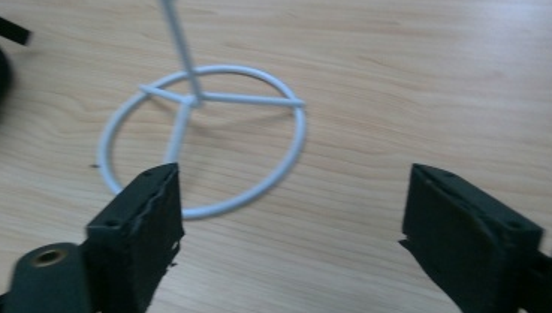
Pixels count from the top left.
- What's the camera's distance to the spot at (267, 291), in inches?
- 5.8 in
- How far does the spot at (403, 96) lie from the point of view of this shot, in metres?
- 0.224 m
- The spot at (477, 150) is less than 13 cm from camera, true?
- no
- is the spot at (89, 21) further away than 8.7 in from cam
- yes
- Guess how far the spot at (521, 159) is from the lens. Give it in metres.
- 0.184 m
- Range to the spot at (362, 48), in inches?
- 10.4 in
